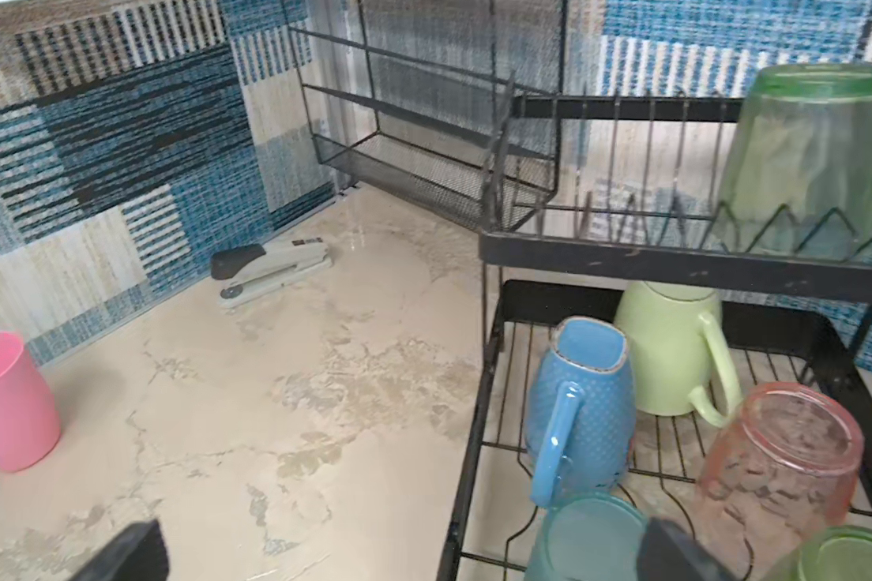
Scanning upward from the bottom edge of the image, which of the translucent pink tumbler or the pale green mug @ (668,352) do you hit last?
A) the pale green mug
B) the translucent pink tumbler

A

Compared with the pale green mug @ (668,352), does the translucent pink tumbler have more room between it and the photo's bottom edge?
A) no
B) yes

A

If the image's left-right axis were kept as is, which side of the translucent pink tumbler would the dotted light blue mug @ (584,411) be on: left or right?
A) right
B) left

B

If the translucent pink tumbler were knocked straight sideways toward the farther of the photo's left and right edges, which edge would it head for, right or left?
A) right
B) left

B

